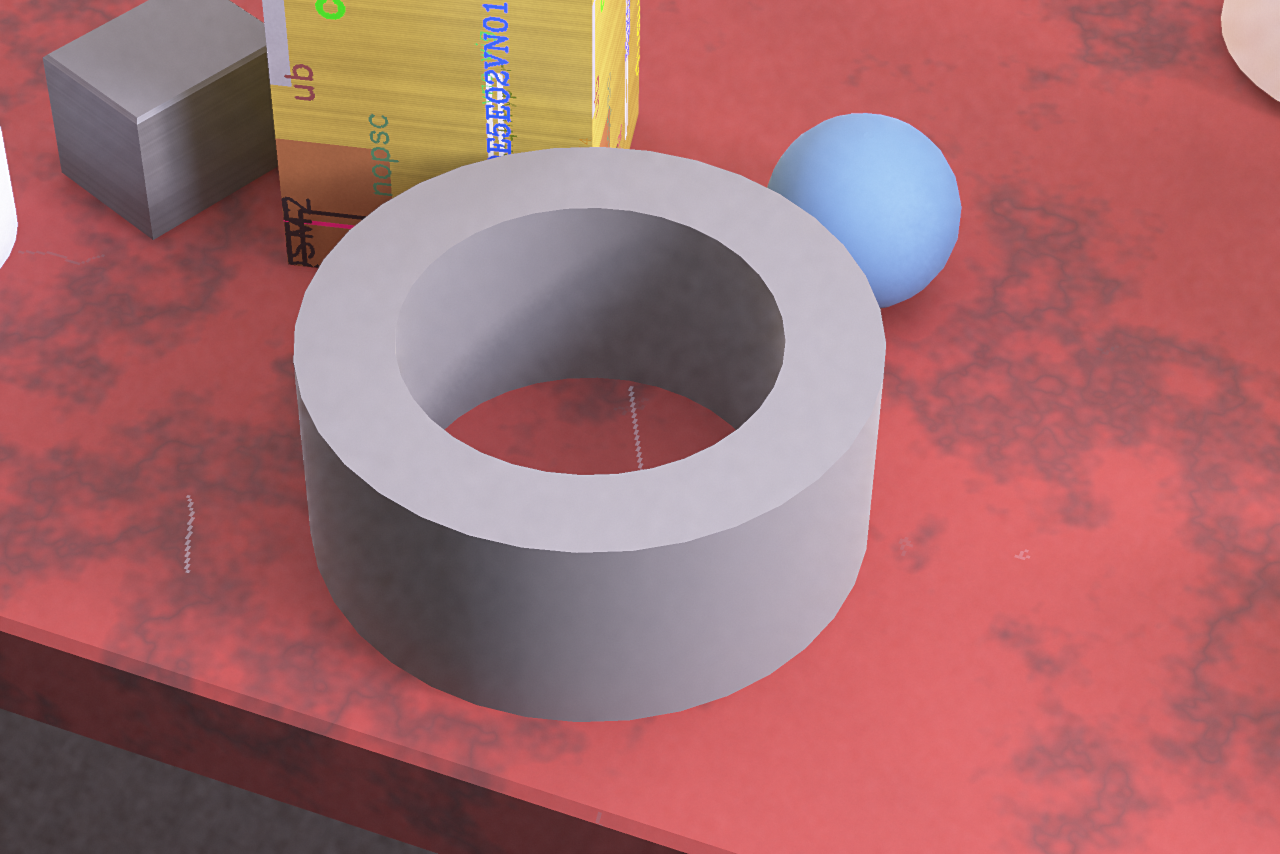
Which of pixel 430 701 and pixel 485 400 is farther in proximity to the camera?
pixel 485 400

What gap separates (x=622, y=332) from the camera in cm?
61.5

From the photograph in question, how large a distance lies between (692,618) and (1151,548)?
107 millimetres

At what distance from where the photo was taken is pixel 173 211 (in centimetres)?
65.3

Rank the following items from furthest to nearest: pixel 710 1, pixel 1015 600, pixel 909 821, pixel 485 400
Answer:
pixel 710 1
pixel 485 400
pixel 1015 600
pixel 909 821

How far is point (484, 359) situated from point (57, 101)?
0.122 m

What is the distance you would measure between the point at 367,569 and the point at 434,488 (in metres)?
0.029

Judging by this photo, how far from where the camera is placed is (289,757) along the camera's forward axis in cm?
56.6

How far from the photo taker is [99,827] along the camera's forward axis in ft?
4.625

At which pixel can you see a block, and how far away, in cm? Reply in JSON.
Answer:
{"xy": [164, 109], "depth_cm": 63.4}

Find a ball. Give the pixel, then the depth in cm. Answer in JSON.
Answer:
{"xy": [876, 198], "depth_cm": 61.1}

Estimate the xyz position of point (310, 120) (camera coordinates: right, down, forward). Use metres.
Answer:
(-0.070, -0.065, 0.618)

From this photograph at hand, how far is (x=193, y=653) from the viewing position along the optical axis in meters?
0.568

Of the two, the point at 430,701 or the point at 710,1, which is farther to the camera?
the point at 710,1

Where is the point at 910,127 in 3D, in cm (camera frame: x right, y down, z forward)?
(5.8, -6.5, 62.5)

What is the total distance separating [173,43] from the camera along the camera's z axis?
649 millimetres

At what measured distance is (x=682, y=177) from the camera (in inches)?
23.55

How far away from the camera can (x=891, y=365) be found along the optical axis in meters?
0.629

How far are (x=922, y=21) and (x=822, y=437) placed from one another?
203 millimetres
